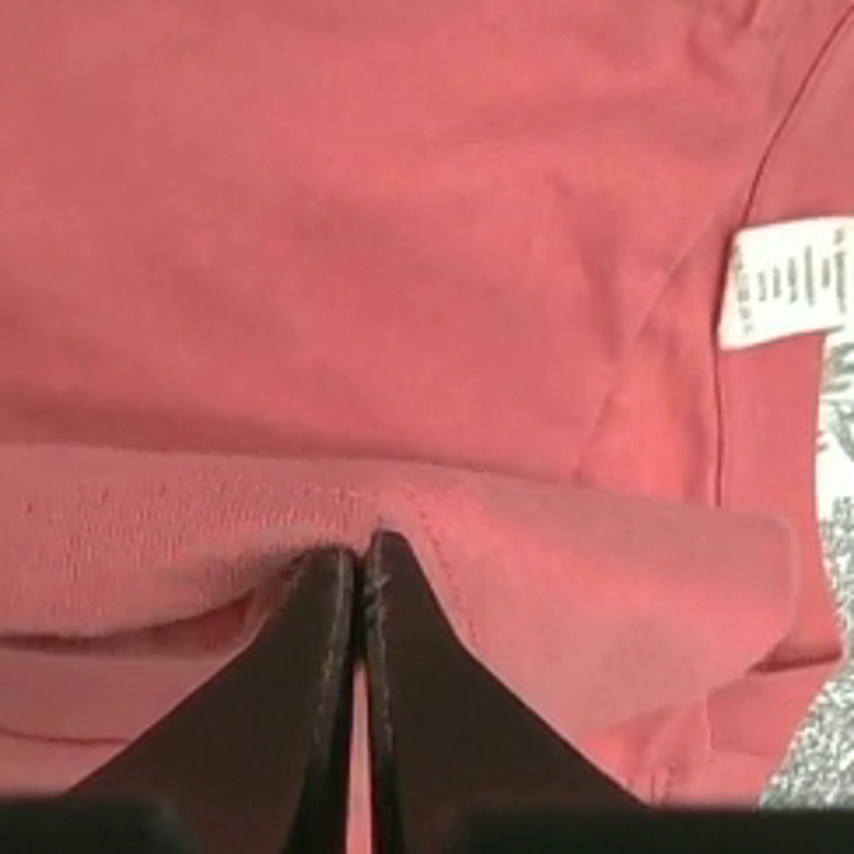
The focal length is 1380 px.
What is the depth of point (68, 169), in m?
0.271
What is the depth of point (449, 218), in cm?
29.3
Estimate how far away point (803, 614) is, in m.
0.328
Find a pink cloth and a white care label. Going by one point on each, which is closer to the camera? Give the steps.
Pink cloth: pixel (110, 64), depth ≈ 27.0 cm
White care label: pixel (796, 274), depth ≈ 31.7 cm
Depths: 27.0 < 31.7
Closer: pink cloth
